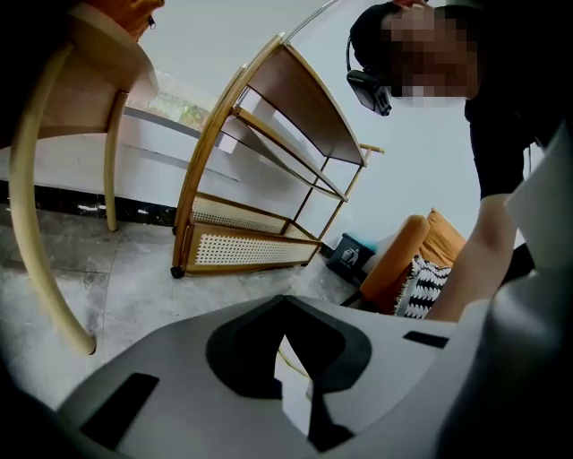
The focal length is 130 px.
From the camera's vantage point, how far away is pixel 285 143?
0.29m

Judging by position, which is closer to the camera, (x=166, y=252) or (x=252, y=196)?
(x=166, y=252)

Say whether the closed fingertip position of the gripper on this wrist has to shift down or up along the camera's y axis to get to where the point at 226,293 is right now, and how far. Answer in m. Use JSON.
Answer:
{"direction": "down", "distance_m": 0.143}

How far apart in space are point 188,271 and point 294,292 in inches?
15.81

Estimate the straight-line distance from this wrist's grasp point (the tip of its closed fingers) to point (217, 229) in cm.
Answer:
28.1

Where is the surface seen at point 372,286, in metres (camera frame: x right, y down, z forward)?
(0.339, 0.220, 0.446)

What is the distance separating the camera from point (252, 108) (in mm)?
429

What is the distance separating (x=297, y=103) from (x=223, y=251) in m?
0.55

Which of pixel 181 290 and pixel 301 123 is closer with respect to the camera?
pixel 181 290

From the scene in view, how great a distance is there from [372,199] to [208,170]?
116.6cm

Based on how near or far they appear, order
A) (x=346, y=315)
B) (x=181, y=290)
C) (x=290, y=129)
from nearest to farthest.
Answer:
(x=346, y=315), (x=181, y=290), (x=290, y=129)

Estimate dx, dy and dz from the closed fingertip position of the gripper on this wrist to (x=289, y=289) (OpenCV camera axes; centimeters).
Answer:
(1.1, 19.8, 43.2)

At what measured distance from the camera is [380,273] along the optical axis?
0.43m

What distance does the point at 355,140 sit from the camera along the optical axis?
0.44 metres

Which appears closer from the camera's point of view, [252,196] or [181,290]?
[181,290]

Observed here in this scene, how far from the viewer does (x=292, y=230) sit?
865 mm

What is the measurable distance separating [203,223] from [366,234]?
1128 millimetres

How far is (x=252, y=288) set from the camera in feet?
1.47

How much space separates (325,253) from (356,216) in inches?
16.24

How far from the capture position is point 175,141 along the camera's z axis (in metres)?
0.33

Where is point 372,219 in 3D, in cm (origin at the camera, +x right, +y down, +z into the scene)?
(71.3, -8.4, 99.9)

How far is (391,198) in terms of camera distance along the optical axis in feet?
3.06

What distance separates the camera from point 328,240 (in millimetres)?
1137

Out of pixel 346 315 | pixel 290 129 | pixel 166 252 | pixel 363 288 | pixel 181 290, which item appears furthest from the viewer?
pixel 290 129

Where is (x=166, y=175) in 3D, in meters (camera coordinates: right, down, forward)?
(-0.433, -0.199, 0.382)

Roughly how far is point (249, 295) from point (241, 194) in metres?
0.46

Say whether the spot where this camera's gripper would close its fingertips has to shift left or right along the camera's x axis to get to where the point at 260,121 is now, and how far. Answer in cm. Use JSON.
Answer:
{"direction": "left", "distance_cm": 5.8}
